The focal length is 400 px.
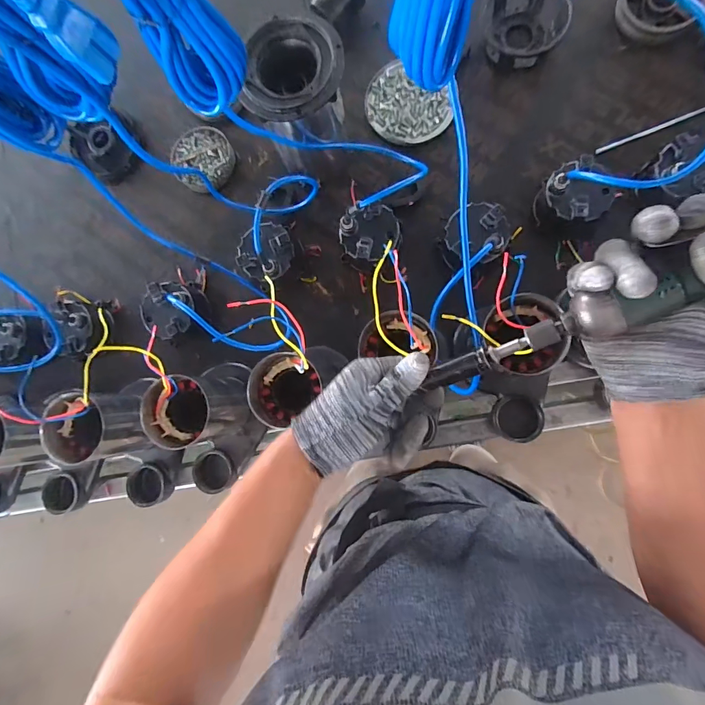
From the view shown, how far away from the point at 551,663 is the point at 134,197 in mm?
848

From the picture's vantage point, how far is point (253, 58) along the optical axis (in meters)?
0.51

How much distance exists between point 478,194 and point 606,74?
269 mm

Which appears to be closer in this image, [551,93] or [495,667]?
[495,667]

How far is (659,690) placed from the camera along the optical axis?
20.0 centimetres

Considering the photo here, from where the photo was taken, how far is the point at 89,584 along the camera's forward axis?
1.55 m

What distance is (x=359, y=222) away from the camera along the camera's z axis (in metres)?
0.60

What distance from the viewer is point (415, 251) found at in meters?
0.66

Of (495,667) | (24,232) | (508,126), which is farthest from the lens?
(24,232)

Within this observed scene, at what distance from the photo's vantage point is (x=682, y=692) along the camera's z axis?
0.20 meters

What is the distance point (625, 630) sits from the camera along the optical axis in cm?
24.4

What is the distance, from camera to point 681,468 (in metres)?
0.30

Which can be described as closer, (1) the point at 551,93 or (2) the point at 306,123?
(2) the point at 306,123

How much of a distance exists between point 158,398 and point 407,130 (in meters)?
0.56

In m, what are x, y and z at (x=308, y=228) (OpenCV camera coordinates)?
(-0.074, -0.208, 0.677)

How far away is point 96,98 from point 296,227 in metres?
0.35

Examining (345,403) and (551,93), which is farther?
(551,93)

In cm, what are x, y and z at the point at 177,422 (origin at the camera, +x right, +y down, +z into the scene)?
(-23.8, 9.5, 55.0)

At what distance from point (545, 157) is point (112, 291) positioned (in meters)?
0.76

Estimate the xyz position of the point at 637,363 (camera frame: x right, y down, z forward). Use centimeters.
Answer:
(20.6, 0.8, 29.2)

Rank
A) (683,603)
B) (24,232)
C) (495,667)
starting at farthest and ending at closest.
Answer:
(24,232)
(683,603)
(495,667)

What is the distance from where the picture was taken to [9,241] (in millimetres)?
752

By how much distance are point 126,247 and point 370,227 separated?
1.457ft
